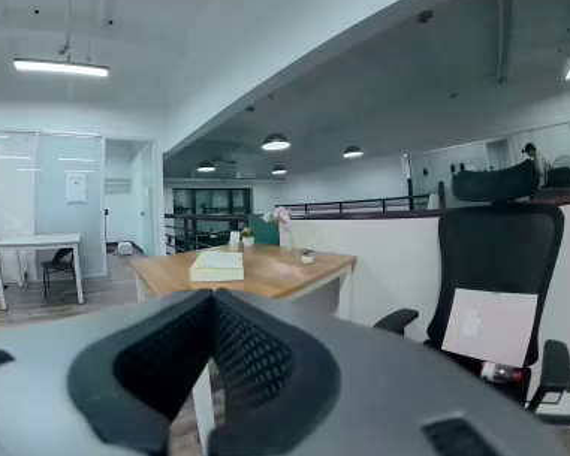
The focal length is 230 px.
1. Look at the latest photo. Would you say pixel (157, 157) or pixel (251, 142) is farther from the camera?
pixel (251, 142)
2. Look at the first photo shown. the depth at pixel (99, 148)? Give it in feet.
9
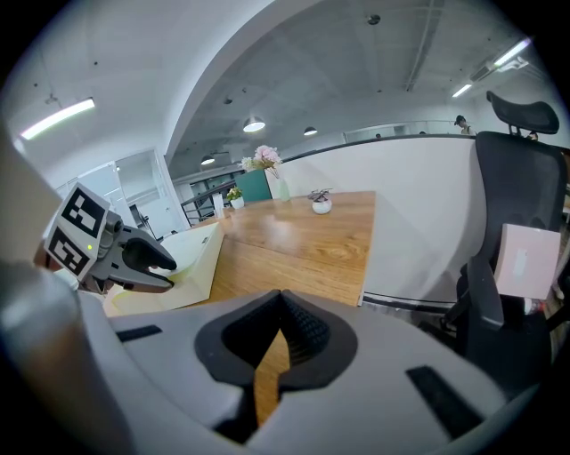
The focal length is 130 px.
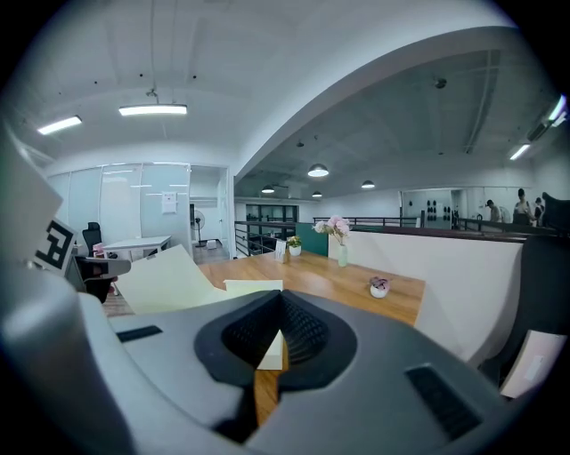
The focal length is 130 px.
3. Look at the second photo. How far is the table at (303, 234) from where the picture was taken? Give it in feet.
1
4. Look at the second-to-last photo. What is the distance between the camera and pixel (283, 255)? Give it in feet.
1
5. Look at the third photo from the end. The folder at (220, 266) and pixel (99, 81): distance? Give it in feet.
13
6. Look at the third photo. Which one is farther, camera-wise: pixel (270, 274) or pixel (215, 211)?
pixel (215, 211)
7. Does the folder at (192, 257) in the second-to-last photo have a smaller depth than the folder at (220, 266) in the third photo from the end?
Yes
